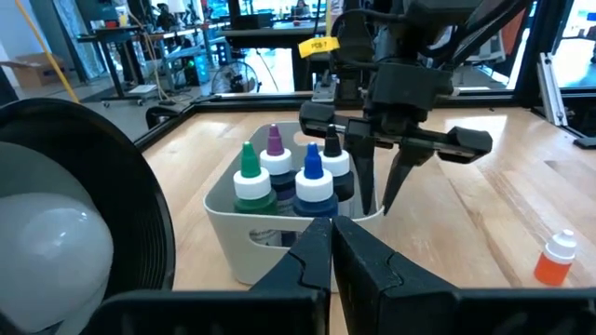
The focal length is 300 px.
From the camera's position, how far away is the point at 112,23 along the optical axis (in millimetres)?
3599

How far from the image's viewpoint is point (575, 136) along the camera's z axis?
48.2 centimetres

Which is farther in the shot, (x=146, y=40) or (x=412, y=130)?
(x=146, y=40)

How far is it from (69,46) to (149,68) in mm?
1281

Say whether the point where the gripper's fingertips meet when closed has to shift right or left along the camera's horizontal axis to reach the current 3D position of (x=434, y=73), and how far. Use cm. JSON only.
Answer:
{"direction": "right", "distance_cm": 9.4}

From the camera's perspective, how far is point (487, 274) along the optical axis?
0.254 meters

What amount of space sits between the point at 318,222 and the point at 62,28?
5210 mm

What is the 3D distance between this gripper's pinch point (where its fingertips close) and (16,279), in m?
0.118

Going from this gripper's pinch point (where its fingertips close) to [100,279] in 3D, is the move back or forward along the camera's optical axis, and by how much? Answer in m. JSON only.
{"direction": "forward", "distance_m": 0.031}

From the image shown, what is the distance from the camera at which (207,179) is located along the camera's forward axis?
0.433 metres

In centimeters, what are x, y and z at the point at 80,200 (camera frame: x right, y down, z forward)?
(-12.3, 1.7, 16.7)

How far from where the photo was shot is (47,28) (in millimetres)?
4012

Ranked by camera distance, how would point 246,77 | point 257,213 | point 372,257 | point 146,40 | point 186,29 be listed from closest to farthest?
point 372,257 < point 257,213 < point 246,77 < point 146,40 < point 186,29

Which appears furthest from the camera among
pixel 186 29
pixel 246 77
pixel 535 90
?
pixel 186 29

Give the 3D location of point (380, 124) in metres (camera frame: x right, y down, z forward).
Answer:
(0.075, -0.044, 0.283)

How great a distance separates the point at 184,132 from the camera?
0.608 m

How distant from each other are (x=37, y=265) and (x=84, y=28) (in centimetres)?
505.8

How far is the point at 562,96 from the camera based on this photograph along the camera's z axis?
60.2 centimetres

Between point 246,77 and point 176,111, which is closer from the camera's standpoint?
point 176,111

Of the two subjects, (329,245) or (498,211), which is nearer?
(329,245)

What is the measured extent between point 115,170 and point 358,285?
6.12 inches

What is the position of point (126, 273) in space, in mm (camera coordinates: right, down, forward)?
(-99, 58, 170)

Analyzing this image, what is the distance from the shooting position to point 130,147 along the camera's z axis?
0.166m

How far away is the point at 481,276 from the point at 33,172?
1.033 feet

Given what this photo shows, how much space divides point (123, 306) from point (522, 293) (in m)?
0.047

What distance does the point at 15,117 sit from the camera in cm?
11.4

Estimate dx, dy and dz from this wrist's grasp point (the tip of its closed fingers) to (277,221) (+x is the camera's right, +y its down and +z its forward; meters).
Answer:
(-0.027, 0.017, 0.103)
